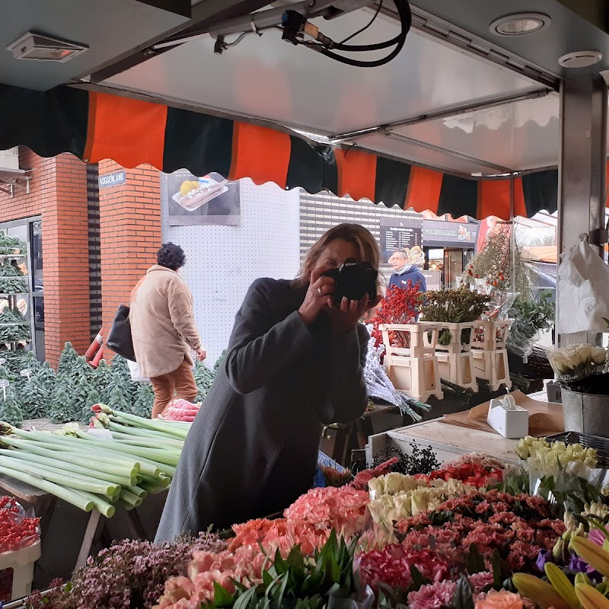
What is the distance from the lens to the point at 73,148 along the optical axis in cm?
237

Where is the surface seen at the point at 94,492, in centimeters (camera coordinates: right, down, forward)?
(-88, 78, 241)

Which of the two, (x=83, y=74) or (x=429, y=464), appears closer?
(x=429, y=464)

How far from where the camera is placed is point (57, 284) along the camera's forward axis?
6.61m

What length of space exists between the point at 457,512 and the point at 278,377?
46.3 inches

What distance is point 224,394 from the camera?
2283 millimetres

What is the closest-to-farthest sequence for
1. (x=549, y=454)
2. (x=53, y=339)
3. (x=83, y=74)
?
1. (x=549, y=454)
2. (x=83, y=74)
3. (x=53, y=339)

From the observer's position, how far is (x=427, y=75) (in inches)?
94.0

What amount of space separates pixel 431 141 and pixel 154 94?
170 centimetres

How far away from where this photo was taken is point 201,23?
1.85 m

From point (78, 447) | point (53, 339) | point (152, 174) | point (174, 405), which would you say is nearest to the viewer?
point (78, 447)

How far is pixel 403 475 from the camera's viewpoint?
4.59ft

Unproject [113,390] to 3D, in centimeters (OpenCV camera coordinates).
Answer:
(-187, 84, 564)

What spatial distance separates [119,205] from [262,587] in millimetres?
5216

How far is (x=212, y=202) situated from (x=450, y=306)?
88.1 inches

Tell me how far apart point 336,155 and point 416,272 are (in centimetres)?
93

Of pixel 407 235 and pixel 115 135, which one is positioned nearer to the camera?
pixel 115 135

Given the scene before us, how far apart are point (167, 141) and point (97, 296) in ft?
13.9

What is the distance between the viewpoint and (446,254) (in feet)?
17.3

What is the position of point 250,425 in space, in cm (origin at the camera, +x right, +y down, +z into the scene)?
(-21, 47, 225)

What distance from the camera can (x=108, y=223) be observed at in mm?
5848

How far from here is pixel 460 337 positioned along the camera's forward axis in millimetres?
3605

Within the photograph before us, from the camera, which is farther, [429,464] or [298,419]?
[298,419]
